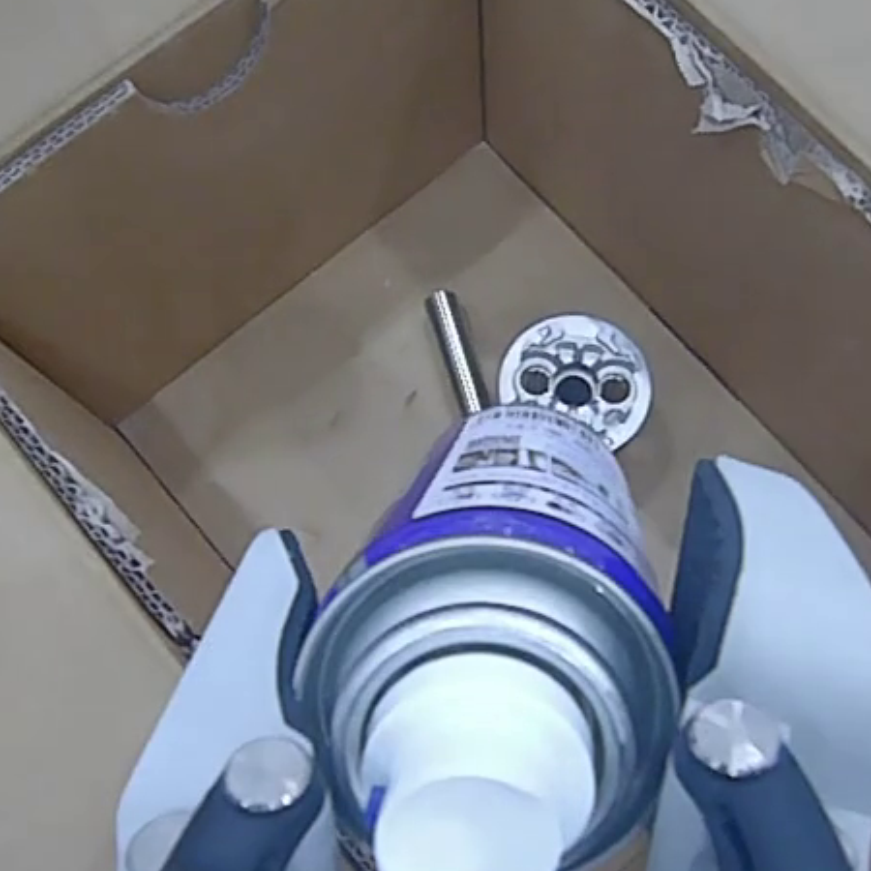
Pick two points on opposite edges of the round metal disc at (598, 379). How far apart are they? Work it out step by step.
Physical span ≈ 5.8 cm
Opposite edges: (511, 342), (650, 402)
Apparent span = √((650 - 511)² + (402 - 342)²) = 151 px
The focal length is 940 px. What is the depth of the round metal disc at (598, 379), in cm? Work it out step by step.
Depth = focal length · physical span / apparent span = 940 · 5.8 / 151 = 36.1 cm
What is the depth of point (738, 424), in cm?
41.3
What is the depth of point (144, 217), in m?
0.32
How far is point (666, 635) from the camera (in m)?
0.10
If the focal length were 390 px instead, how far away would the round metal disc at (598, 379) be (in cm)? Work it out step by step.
Depth = focal length · physical span / apparent span = 390 · 5.8 / 151 = 15.0 cm
